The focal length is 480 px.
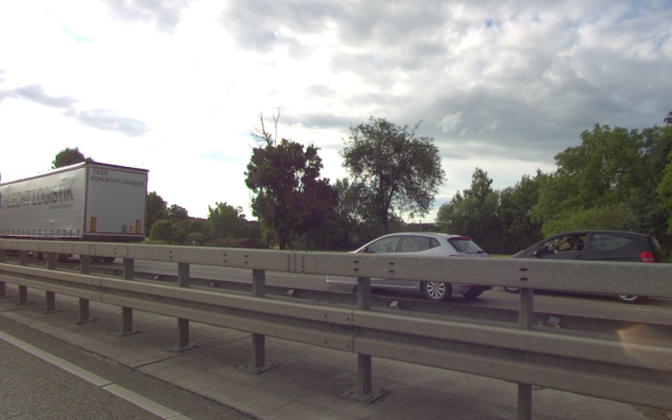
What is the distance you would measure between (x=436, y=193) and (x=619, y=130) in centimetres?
3101

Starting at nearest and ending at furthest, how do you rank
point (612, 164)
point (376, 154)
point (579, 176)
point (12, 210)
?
point (376, 154)
point (12, 210)
point (612, 164)
point (579, 176)

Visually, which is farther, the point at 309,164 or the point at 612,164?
the point at 612,164

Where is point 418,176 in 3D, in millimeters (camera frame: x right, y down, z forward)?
(3693, -1438, 21406)

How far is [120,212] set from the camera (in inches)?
794

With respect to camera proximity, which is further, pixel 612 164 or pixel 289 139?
pixel 612 164

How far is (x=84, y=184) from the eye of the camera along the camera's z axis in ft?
62.2

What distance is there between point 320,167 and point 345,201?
3682 millimetres

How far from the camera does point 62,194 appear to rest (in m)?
20.7

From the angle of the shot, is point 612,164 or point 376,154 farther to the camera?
point 612,164

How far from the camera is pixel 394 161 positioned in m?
21.4

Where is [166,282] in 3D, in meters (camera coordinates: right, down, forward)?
(-4.55, 1.90, 13.03)

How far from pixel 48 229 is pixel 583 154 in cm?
4634

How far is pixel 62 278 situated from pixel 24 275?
176cm

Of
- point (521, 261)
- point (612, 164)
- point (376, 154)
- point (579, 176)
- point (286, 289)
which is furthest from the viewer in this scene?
point (579, 176)

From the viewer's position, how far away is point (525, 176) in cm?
7884

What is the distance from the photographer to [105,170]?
2007cm

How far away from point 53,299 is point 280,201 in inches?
661

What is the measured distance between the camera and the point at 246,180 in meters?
26.5

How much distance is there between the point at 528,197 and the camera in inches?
3049

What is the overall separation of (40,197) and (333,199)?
14393mm

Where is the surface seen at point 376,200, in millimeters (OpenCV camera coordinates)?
(1897, -416, 22267)

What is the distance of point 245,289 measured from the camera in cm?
1135
